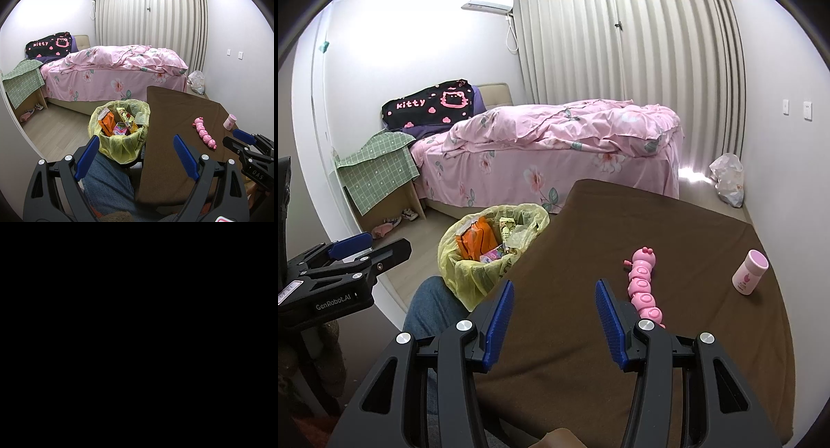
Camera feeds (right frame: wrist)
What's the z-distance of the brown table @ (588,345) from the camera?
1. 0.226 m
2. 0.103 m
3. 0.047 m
1. 0.226 m
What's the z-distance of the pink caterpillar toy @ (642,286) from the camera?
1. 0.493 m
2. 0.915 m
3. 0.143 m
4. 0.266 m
4. 0.266 m
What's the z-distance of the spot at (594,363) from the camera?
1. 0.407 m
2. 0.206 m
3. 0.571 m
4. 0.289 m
2. 0.206 m
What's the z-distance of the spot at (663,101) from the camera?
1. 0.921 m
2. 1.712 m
2. 1.712 m
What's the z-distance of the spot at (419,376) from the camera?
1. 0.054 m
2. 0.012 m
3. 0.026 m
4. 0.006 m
1. 0.054 m
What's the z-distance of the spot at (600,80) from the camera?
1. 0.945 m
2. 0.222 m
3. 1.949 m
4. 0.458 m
3. 1.949 m
